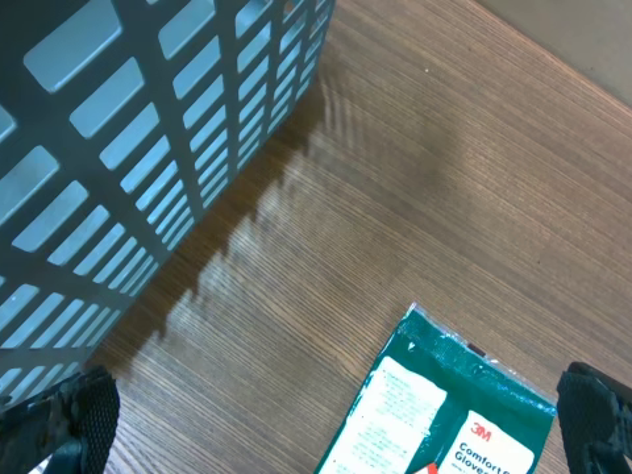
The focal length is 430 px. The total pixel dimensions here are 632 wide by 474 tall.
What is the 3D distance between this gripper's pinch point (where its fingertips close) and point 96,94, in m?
0.105

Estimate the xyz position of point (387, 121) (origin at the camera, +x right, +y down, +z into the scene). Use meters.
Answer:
(0.065, -0.104, 0.384)

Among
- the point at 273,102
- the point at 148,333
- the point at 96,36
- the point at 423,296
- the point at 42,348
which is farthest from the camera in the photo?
the point at 423,296

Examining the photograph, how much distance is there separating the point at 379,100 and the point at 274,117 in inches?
5.16

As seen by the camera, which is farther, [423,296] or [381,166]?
[381,166]

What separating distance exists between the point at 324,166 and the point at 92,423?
0.299 m

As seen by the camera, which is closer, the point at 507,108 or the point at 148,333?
the point at 148,333

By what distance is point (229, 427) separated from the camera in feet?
0.978

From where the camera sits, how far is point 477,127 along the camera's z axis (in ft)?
1.279

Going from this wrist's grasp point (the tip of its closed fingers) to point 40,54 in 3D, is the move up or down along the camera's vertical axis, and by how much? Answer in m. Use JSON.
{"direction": "up", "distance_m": 0.076}

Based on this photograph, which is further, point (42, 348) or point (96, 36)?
point (42, 348)

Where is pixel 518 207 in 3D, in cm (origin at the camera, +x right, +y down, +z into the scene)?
(17.9, -2.6, 36.7)

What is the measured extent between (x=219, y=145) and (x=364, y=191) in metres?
0.154

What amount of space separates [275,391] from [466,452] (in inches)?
5.51

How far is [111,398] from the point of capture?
0.311 feet

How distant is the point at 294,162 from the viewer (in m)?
0.364

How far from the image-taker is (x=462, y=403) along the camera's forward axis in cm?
29.9

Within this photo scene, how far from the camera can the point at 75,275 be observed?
0.598 ft

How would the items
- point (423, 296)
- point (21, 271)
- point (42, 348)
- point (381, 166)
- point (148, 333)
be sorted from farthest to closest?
point (381, 166), point (423, 296), point (148, 333), point (42, 348), point (21, 271)

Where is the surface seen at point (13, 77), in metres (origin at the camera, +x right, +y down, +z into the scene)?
(-0.067, -0.036, 0.099)

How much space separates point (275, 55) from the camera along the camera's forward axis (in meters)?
0.230

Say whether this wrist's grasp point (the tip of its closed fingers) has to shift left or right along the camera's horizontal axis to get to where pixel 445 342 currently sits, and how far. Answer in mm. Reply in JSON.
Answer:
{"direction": "right", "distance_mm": 93}

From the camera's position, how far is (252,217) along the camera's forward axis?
0.346 m

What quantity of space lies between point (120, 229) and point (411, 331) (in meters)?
0.215

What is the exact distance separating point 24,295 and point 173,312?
6.59 inches

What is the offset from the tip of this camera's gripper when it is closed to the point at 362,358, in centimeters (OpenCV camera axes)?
(3.0, 5.7, 22.3)

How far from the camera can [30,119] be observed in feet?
0.362
